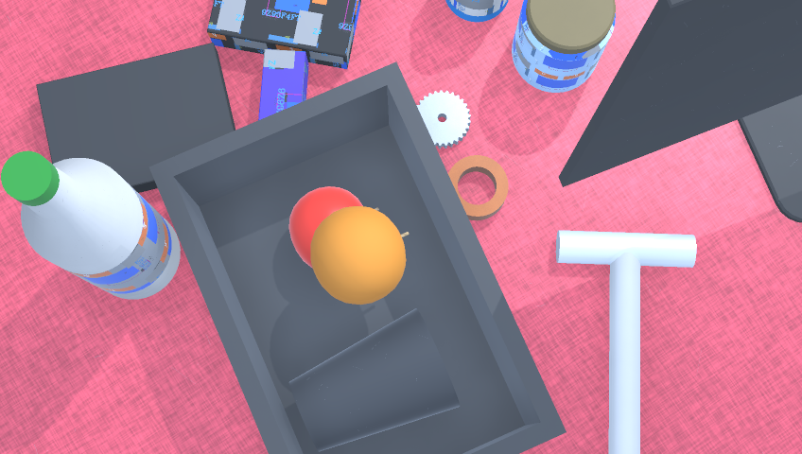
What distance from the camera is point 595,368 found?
101.9cm

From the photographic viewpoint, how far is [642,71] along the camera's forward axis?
626 mm

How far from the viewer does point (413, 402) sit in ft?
3.089

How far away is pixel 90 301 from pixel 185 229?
0.524 feet

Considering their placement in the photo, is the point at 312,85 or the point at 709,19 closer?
the point at 709,19

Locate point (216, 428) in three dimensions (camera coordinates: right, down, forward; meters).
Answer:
(-0.149, 0.163, 1.011)

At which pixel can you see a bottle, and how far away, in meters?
[93,224], 0.819 meters

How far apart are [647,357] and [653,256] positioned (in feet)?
0.273

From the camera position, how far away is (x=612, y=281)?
1012 mm

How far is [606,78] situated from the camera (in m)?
1.061

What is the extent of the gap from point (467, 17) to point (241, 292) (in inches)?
11.81

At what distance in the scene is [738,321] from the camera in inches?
40.35

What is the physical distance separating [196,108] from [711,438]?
497 mm

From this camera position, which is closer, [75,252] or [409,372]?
[75,252]

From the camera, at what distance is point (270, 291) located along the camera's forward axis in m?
1.027

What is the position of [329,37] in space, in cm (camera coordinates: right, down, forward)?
(-5.9, -15.6, 102.9)

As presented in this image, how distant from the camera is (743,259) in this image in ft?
3.391

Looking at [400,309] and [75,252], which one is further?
[400,309]
